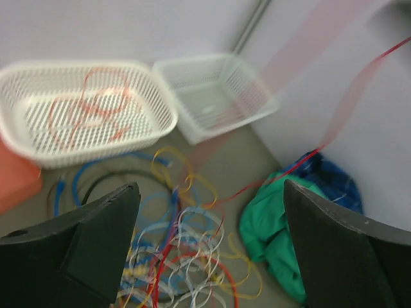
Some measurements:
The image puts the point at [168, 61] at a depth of twenty-eight inches.
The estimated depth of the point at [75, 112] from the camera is twenty-four inches.
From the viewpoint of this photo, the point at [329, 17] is twenty-five inches away.
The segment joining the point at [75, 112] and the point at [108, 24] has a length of nine inches.
